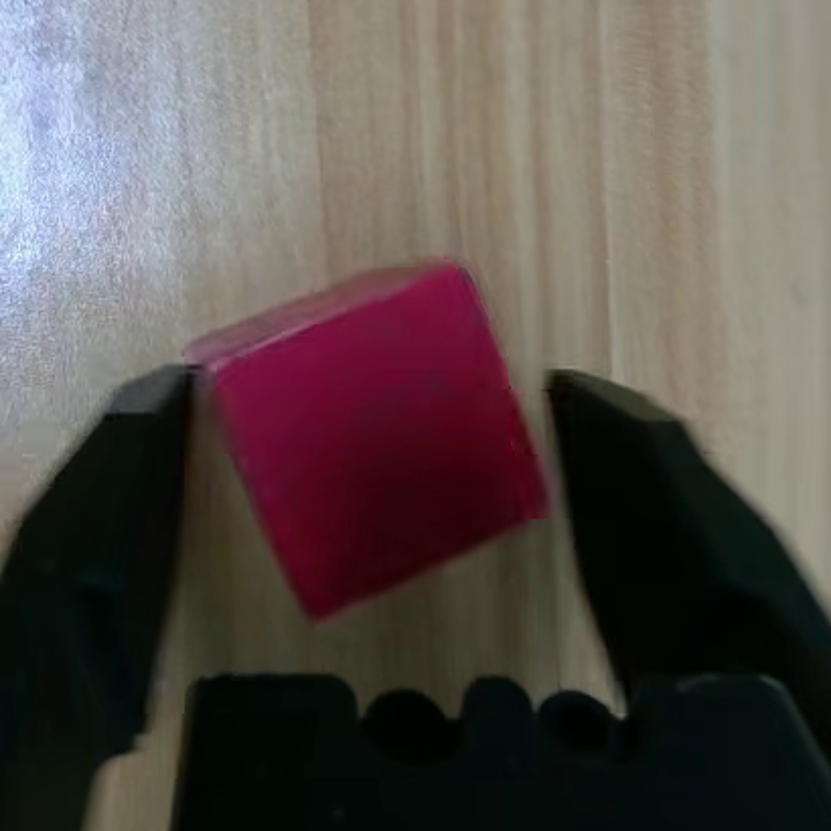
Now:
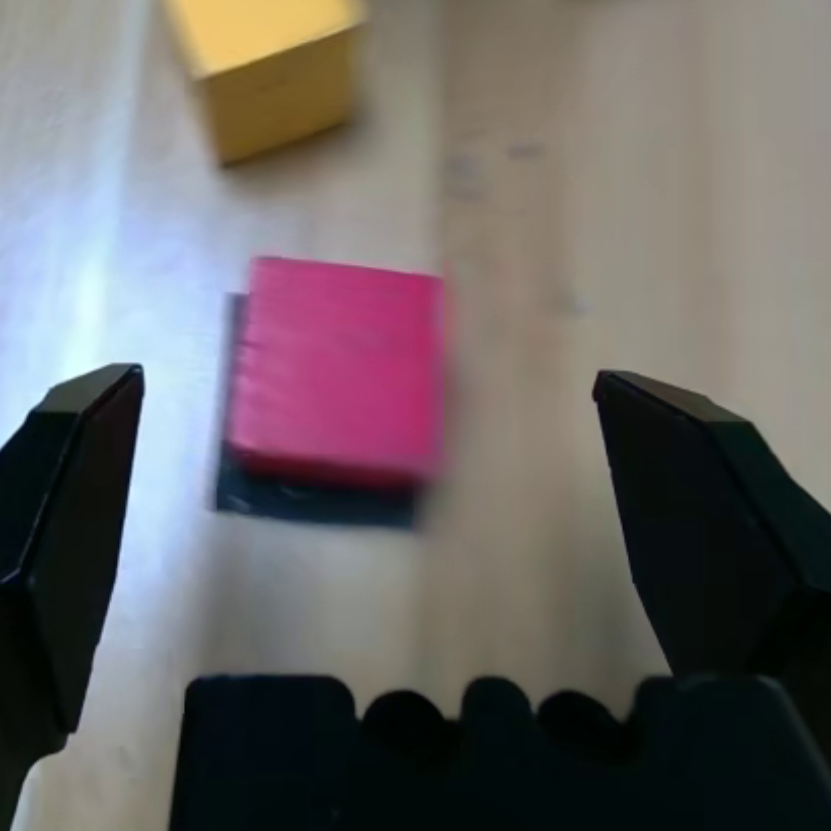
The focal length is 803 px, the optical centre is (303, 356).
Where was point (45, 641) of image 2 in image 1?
on the gripper
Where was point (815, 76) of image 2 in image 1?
out of view
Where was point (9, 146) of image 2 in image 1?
out of view
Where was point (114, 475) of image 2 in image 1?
on the gripper
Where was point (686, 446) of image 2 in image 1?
on the gripper
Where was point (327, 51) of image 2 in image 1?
out of view
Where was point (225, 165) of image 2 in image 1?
out of view
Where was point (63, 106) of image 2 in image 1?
out of view
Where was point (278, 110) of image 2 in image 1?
out of view
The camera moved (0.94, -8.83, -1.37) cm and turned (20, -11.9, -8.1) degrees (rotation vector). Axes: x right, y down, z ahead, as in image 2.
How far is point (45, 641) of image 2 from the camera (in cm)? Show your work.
Match in image 1: it moves with the camera, so can't triangulate
Depth by eye ≈ 8.4 cm
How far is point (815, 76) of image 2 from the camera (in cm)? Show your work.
Match in image 1: out of view, so can't triangulate
Depth by eye ≈ 22.3 cm
